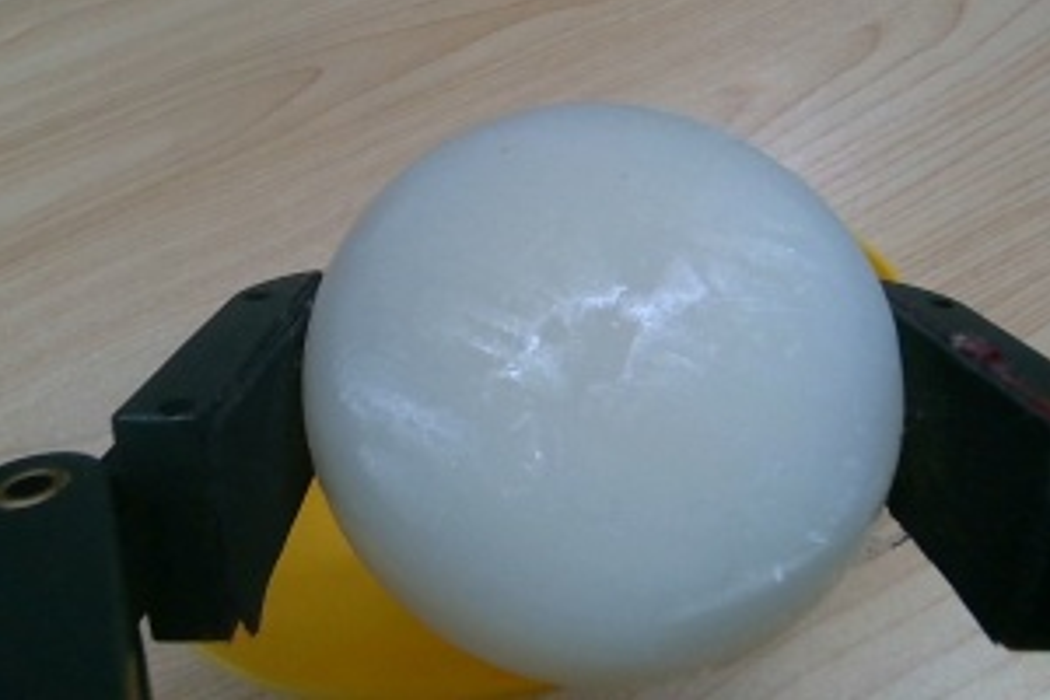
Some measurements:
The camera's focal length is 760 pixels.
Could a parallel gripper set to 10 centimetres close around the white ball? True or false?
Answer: True
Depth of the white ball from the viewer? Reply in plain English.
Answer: The camera depth at the white ball is 7.4 centimetres.
